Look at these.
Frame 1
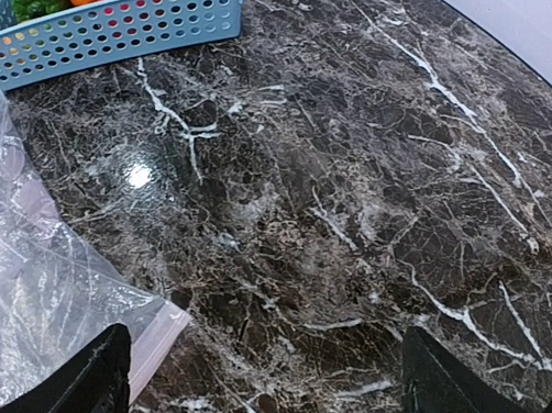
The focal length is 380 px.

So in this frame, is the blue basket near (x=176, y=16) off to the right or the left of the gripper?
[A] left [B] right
A
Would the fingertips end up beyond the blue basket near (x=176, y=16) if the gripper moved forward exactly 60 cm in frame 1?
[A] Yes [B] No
A
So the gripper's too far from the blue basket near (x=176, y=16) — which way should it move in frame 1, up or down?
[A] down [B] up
B
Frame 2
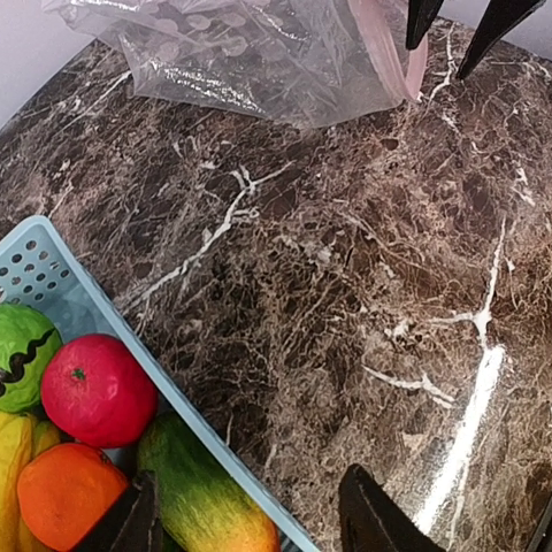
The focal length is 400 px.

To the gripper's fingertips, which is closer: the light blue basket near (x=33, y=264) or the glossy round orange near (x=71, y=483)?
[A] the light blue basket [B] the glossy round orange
B
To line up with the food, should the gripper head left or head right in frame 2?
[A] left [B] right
A
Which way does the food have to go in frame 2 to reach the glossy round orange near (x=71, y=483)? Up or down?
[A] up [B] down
B
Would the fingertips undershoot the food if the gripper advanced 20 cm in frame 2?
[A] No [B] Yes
A
